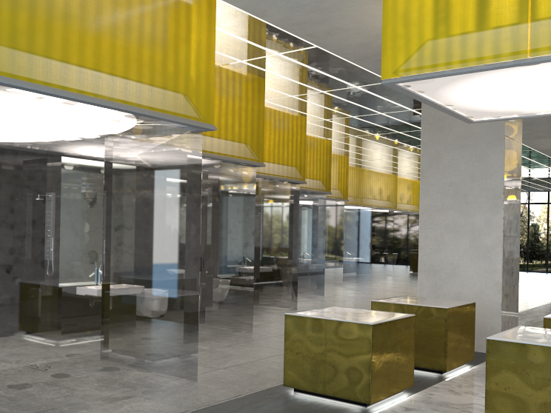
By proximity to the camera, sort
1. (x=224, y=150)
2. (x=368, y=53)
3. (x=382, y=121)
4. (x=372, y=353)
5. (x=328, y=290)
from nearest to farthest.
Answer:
(x=372, y=353)
(x=368, y=53)
(x=224, y=150)
(x=382, y=121)
(x=328, y=290)

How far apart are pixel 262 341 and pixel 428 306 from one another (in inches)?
147

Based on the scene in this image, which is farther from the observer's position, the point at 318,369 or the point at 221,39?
the point at 221,39

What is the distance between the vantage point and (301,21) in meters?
9.51

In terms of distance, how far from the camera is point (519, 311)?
2239 centimetres

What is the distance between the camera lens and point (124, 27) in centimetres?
812

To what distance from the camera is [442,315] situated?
37.0 ft

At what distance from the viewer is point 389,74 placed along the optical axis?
809cm

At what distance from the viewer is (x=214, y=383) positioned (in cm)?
951

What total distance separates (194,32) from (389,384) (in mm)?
5695

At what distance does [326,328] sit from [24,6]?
18.7 ft

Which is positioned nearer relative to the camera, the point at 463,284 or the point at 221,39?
the point at 221,39

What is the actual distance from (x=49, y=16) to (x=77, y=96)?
0.96 meters

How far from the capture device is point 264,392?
30.2ft

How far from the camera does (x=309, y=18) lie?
9433 mm

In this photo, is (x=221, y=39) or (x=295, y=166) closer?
(x=221, y=39)

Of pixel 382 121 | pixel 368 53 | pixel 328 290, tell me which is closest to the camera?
pixel 368 53

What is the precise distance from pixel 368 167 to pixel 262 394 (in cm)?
2679

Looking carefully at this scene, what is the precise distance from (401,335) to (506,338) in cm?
178

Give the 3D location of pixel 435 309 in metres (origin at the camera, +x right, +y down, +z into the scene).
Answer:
(2.57, 1.72, 11.34)

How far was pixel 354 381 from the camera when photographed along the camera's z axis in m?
8.76

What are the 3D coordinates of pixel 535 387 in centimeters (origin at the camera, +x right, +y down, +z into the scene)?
(278, 201, 771)

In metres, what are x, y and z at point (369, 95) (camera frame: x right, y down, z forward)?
(2.30, -2.82, 17.18)
